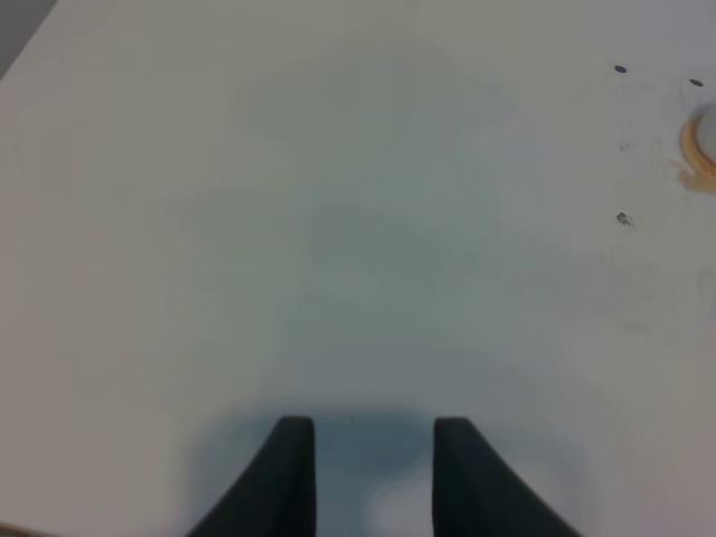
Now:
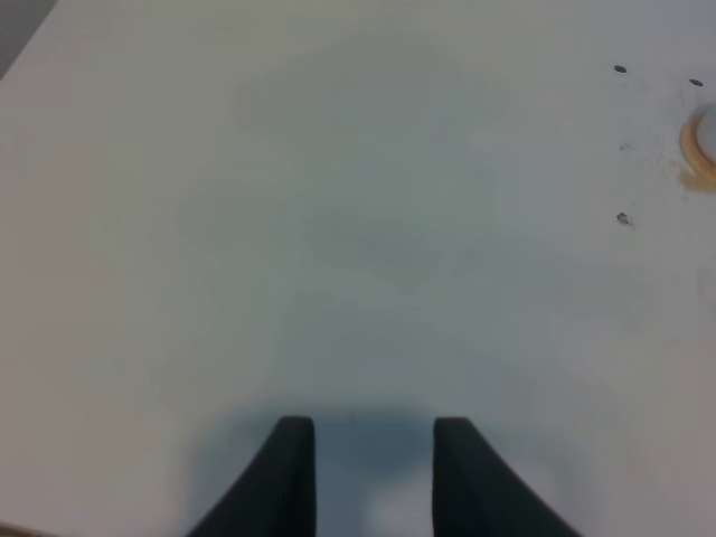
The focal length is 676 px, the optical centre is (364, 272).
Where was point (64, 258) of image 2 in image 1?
[64, 259]
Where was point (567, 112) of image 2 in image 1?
[567, 112]
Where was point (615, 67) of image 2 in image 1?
[615, 67]
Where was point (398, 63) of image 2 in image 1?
[398, 63]
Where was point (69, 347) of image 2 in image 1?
[69, 348]
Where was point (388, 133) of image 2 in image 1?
[388, 133]
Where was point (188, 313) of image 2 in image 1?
[188, 314]
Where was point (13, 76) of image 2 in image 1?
[13, 76]
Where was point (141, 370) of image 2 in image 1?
[141, 371]
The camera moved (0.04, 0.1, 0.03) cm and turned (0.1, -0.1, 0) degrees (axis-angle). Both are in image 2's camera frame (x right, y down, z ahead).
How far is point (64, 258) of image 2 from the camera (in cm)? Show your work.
Same point in image 1: (64, 259)
Lens distortion: small
Corrected for the turn = (64, 259) rotated by (-0.1, 0.1, 0) degrees = (65, 260)
Parallax in y = 260 - 258 = 2 px, too small to triangulate
Estimated depth ≈ 37.5 cm
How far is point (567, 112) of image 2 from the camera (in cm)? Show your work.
Same point in image 1: (567, 112)
Lens distortion: small
Corrected for the turn = (567, 112) rotated by (-0.1, 0.1, 0) degrees = (568, 113)
Parallax in x = 568 - 567 = 1 px, too small to triangulate
Estimated depth ≈ 46.0 cm
